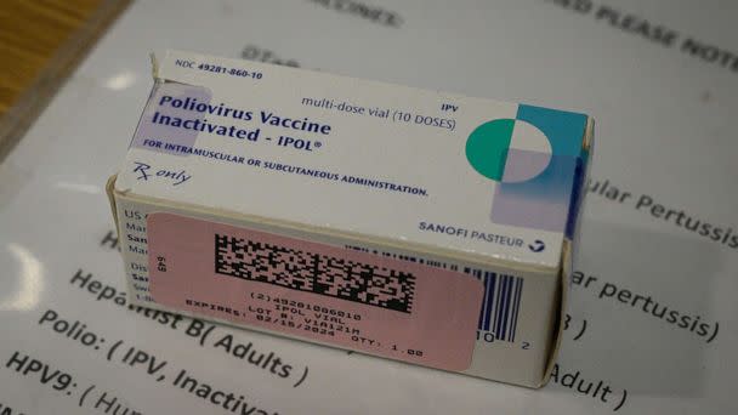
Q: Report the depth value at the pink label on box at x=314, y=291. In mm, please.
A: 252 millimeters.
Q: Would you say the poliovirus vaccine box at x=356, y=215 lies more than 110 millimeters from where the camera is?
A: Yes.
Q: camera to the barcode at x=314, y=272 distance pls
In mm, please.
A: 249 millimeters.
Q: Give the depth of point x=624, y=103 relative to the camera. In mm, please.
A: 295 millimeters.
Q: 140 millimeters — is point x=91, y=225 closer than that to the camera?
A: No.
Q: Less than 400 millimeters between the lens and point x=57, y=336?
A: Yes.
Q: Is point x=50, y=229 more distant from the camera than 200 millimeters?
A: Yes.
